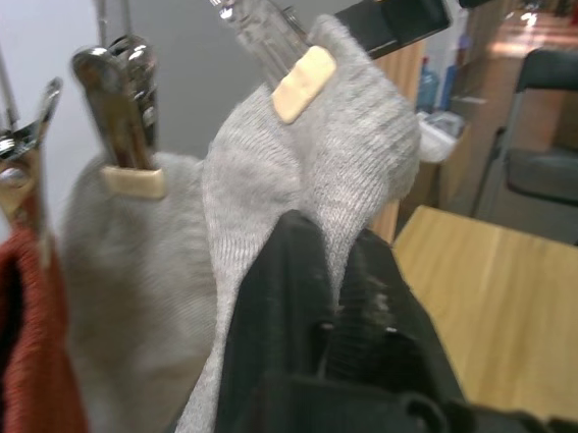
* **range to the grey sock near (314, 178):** 9.0 cm
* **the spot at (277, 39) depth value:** 12.3 cm
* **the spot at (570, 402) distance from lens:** 28.1 cm
